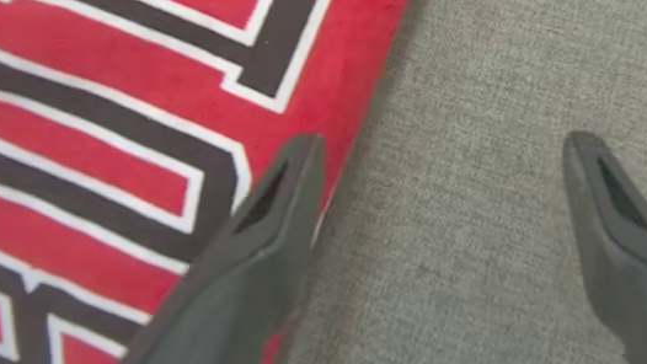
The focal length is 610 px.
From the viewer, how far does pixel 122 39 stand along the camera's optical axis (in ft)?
0.370

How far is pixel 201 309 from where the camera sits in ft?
0.251

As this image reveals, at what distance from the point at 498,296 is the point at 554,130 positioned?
36mm

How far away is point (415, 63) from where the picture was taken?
0.441ft

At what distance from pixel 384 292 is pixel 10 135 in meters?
0.073

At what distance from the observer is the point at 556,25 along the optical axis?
0.127m

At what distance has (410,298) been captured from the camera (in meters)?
0.127

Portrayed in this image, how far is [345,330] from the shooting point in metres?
0.130

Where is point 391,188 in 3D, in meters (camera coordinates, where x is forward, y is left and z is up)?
(0.132, -0.015, -0.001)

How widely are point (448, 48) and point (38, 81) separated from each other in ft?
0.258

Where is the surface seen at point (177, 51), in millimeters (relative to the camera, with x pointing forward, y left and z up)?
(112, 25, 23)

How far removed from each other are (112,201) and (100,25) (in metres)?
0.030

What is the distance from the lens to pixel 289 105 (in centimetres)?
11.2

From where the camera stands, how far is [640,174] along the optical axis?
0.116m

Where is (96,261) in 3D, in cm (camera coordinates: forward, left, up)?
(11.5, 3.7, -1.3)

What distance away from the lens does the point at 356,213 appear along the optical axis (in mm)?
133

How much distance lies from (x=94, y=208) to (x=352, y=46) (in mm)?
52
